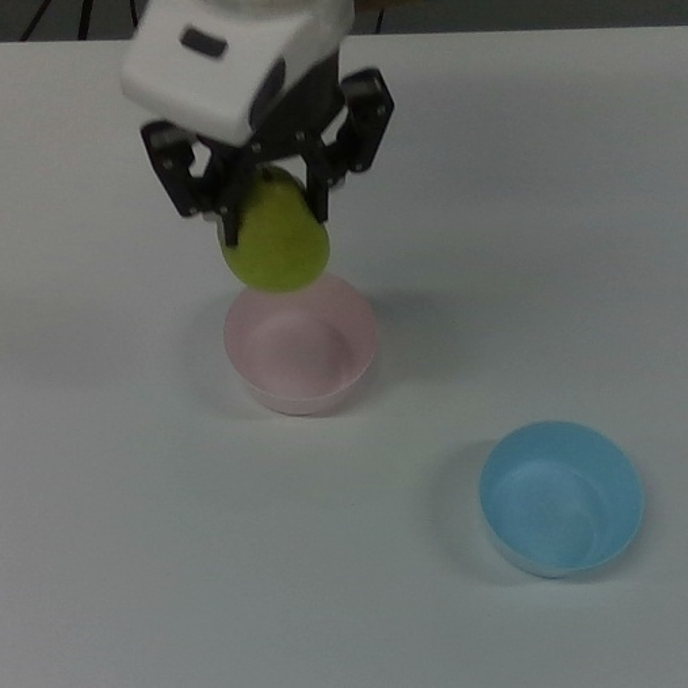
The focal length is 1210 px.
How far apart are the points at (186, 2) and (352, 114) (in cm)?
15.8
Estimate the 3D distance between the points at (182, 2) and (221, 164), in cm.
14.9
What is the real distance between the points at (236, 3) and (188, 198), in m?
0.167
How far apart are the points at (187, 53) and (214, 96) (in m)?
0.025
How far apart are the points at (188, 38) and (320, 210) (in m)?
0.212
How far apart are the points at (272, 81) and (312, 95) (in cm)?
5.9
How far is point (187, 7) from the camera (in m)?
0.545
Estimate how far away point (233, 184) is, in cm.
68.4
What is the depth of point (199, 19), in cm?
54.3
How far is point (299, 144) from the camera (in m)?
0.667
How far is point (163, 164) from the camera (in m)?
0.654
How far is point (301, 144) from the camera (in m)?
0.668
